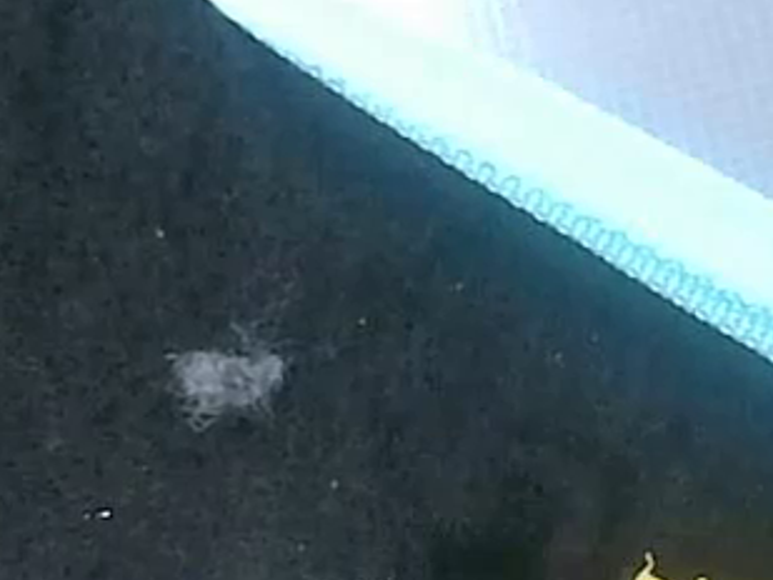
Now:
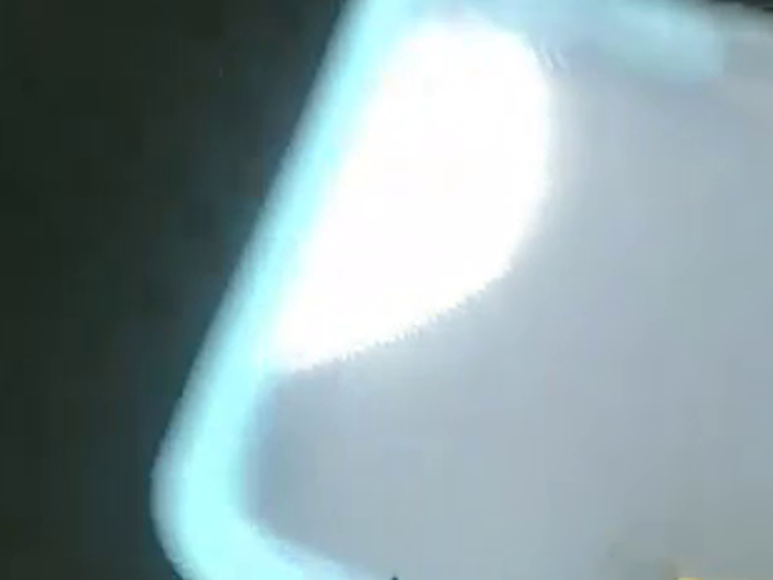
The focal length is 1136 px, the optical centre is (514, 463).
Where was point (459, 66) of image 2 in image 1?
out of view
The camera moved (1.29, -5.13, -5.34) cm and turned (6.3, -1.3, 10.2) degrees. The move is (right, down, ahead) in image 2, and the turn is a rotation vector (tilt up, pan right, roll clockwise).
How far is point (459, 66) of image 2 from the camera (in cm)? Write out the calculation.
Match in image 1: out of view, so can't triangulate
Depth by eye ≈ 21.9 cm
